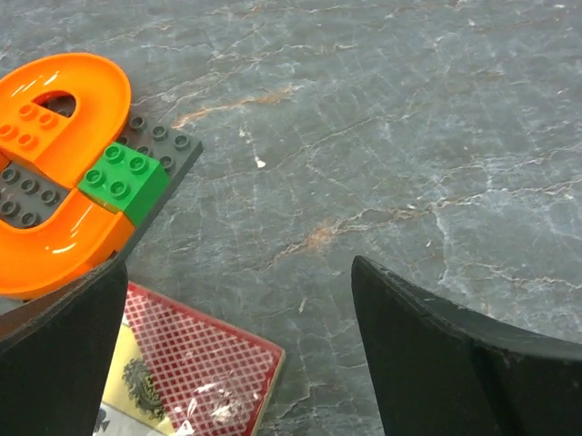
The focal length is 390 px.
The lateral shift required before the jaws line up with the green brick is 0.06 metres to the left.
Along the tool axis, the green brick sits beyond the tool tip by 0.06 metres.
